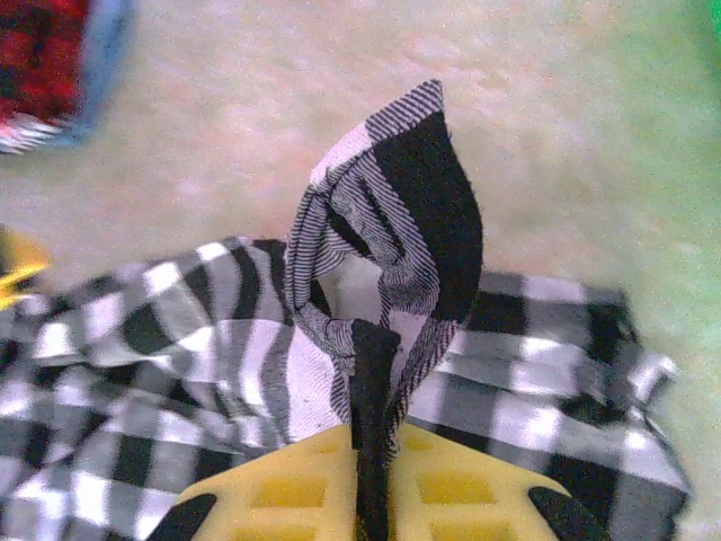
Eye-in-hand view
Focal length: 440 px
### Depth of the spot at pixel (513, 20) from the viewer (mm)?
roughly 358 millimeters

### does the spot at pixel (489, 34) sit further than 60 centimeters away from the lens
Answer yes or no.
no

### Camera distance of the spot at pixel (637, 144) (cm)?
roughly 30.1 centimeters

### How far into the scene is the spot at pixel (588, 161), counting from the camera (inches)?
roughly 12.2 inches

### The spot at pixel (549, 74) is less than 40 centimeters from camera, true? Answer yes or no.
yes

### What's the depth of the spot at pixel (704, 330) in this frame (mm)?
roughly 262 millimeters

